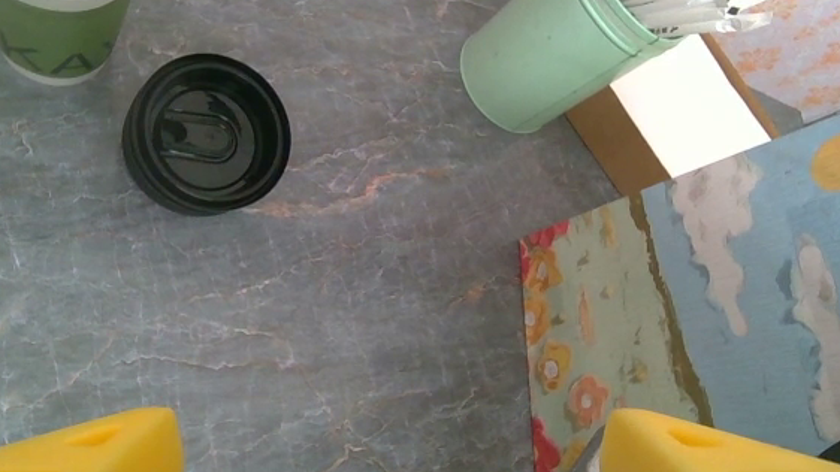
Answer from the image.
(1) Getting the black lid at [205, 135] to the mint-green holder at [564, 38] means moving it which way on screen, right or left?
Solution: right
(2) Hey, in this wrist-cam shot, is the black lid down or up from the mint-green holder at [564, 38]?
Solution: down
